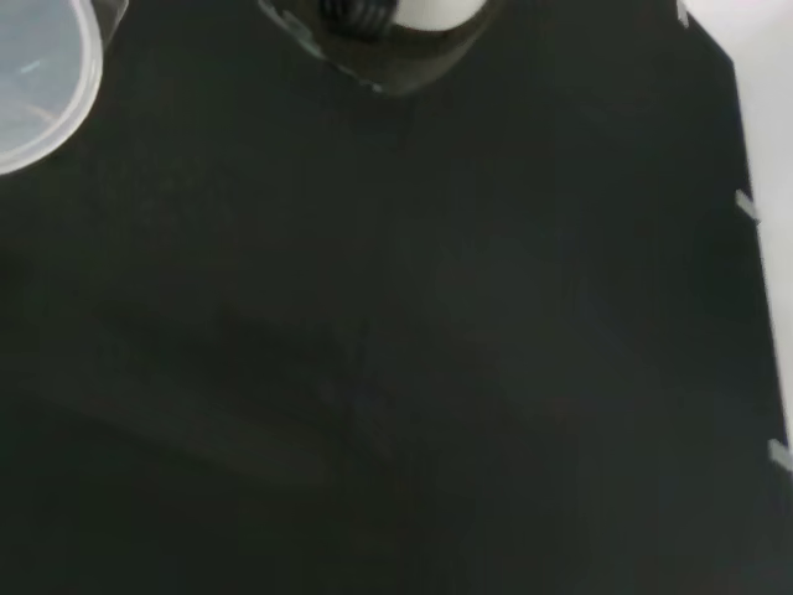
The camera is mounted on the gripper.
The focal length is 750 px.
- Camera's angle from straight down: 46 degrees
